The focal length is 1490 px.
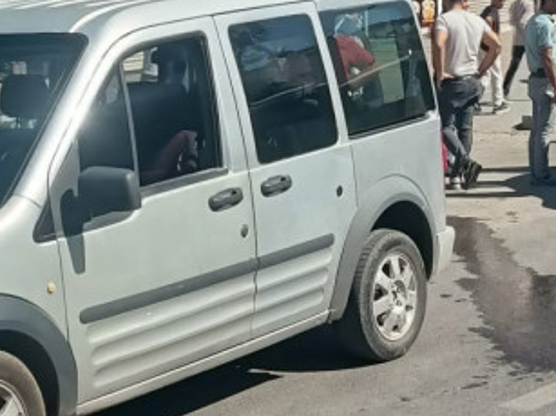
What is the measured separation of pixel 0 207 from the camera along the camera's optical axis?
17.3 feet

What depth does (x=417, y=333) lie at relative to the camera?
7.52 meters

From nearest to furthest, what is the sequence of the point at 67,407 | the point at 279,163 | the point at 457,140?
the point at 67,407 → the point at 279,163 → the point at 457,140

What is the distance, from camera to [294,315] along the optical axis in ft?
21.5

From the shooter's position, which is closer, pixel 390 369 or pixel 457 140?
pixel 390 369

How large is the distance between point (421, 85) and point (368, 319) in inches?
49.6

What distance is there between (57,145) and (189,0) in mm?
1107

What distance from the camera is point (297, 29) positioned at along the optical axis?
6.67 metres

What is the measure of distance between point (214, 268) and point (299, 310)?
696 mm

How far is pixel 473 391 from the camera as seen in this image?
6780 mm

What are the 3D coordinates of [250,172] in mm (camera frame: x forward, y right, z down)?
(6227, -114, -146)

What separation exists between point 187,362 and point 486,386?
5.25ft

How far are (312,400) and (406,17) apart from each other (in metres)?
2.01

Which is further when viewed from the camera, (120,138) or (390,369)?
(390,369)

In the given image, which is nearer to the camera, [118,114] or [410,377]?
[118,114]

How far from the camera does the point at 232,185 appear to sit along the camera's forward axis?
613cm

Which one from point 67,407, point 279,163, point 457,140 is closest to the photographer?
point 67,407

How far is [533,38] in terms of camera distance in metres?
12.9

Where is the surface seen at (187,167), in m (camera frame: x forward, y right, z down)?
(6.00, -0.36, -0.16)

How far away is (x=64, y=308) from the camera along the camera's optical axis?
5.38 metres

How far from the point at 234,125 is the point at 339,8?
1.07 meters

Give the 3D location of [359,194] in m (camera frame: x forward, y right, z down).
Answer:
(6.91, 0.37, -0.06)

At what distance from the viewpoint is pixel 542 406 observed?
21.3 feet
